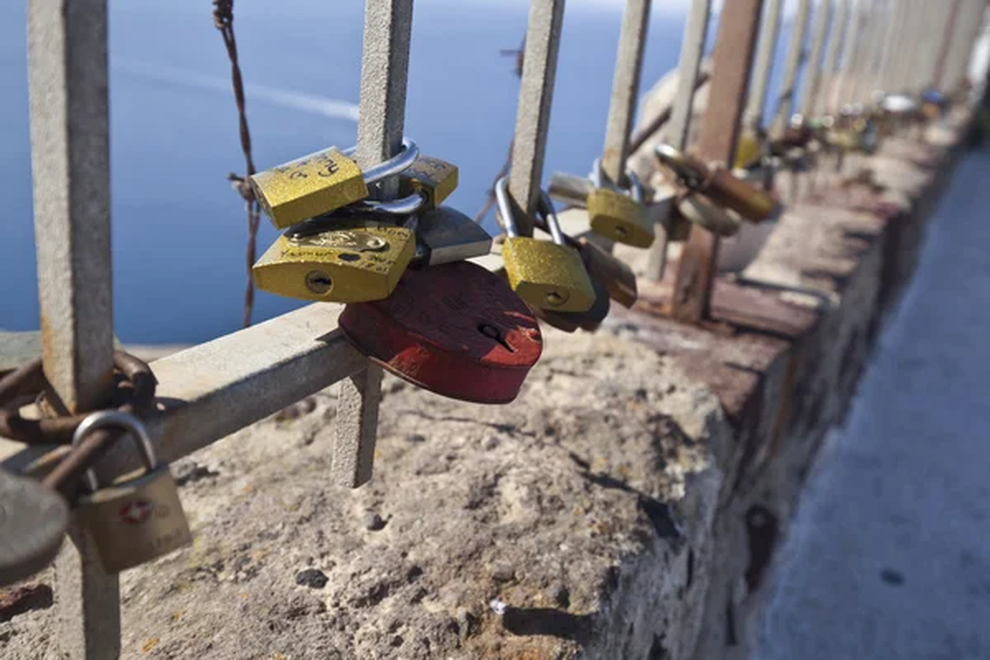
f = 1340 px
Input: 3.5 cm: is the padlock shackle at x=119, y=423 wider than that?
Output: no
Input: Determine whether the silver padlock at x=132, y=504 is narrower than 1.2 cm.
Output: no
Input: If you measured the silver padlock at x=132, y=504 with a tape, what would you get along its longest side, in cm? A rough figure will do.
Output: approximately 4 cm
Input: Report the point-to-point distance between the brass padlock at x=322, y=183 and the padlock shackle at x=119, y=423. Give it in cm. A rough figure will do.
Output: approximately 11 cm
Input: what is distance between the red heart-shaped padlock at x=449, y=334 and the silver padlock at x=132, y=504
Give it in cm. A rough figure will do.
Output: approximately 13 cm
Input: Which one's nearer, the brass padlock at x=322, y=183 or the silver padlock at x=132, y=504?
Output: the silver padlock
